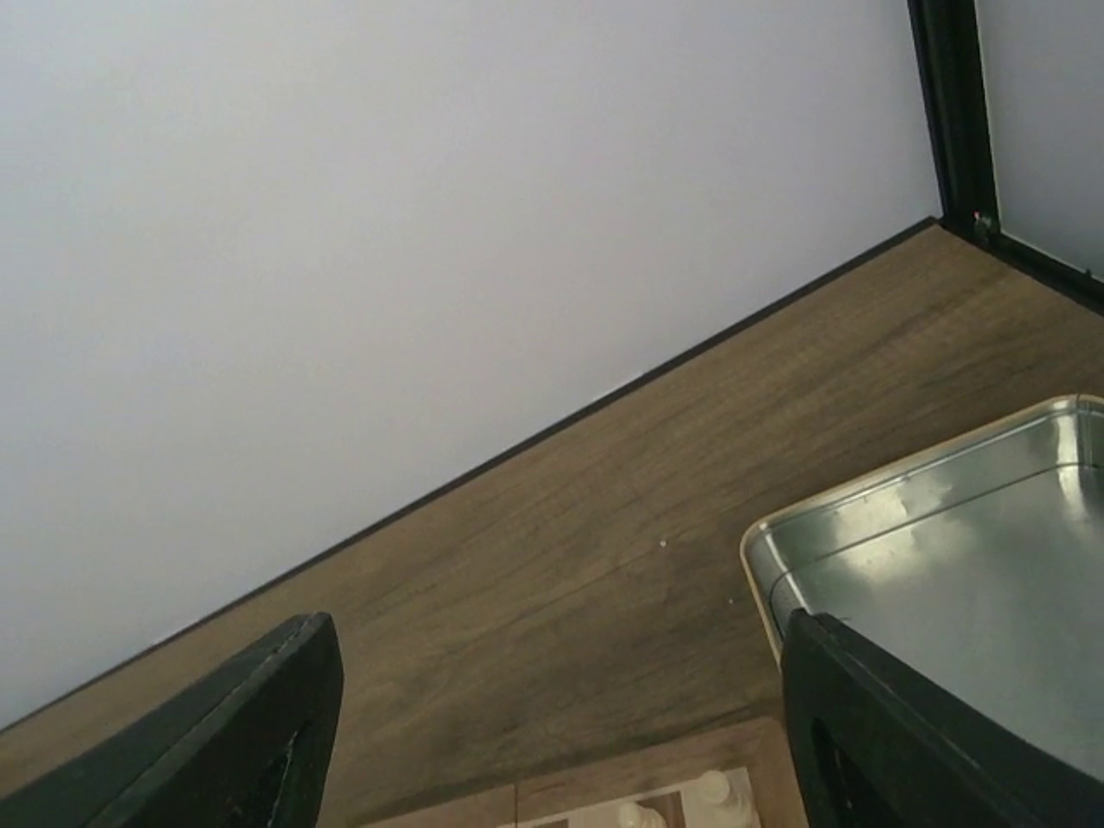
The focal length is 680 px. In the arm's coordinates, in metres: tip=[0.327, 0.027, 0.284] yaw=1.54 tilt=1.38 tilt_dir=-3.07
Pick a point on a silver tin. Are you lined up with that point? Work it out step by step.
Silver tin: pixel (968, 587)
Spot straight below the gripper: below the picture
Offset right in the picture ≈ 0.089 m
Offset up in the picture ≈ 0.161 m
Picture right, in the arm's axes = (cos(yaw), sin(yaw)) = (cos(1.54), sin(1.54)) = (0.031, 1.000)
Picture up, in the arm's axes = (-sin(yaw), cos(yaw)) = (-1.000, 0.031)
Move = offset right × picture right + offset up × picture up = 0.089 × (0.031, 1.000) + 0.161 × (-1.000, 0.031) = (-0.158, 0.094) m
Goal = tip + move = (0.327, 0.027) + (-0.158, 0.094) = (0.169, 0.121) m
Distance to move = √((-0.158)² + 0.094²) = 0.184 m
Lined up (within 0.02 m)? 0.184 ≥ 0.02, so no
